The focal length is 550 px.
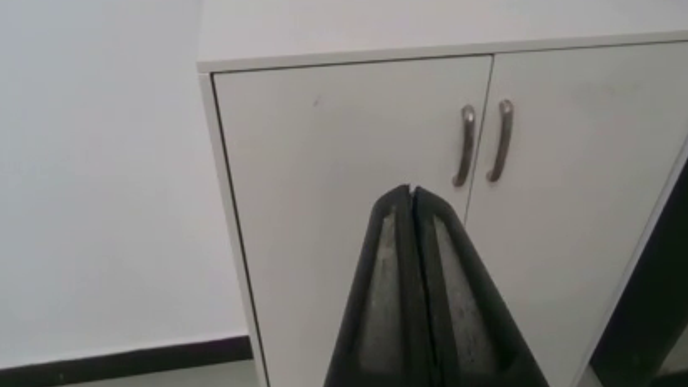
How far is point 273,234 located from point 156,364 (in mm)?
670

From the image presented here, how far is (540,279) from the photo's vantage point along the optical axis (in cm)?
69.5

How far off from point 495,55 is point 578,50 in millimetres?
83

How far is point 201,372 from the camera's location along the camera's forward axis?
3.533ft

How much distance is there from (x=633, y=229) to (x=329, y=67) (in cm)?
45.6

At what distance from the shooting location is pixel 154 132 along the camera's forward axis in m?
0.783

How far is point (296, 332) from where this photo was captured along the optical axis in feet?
2.140

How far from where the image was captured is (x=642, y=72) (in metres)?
0.525

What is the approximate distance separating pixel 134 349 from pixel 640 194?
91.1 cm

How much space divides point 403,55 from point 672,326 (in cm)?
69.8

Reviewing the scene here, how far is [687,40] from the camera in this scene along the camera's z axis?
0.515 m

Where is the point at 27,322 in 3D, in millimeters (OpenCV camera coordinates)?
(-549, 226, 959)

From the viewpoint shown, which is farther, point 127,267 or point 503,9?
point 127,267

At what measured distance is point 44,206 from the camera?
826 mm

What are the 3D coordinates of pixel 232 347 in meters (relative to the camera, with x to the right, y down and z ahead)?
(-0.219, 0.307, 1.079)

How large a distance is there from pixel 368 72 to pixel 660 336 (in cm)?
73.7

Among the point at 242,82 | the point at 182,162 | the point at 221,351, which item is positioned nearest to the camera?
the point at 242,82

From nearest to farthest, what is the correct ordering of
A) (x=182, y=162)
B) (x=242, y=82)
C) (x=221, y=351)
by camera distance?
(x=242, y=82)
(x=182, y=162)
(x=221, y=351)

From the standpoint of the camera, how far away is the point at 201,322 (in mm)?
1038

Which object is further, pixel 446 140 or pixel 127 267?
pixel 127 267

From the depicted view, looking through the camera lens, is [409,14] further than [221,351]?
No

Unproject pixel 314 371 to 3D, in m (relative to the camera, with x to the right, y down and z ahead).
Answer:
(-0.038, 0.236, 0.714)

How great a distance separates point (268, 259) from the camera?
56.3 centimetres
